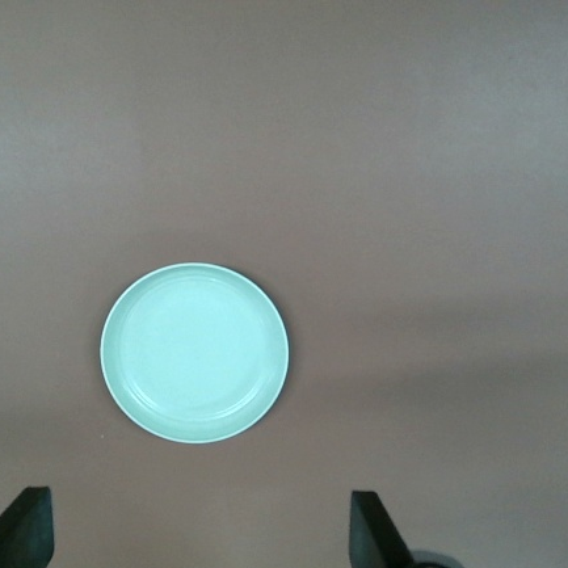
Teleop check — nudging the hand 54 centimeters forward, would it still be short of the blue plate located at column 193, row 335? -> no
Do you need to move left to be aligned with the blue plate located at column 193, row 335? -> yes
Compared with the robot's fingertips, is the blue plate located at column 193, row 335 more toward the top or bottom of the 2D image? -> top
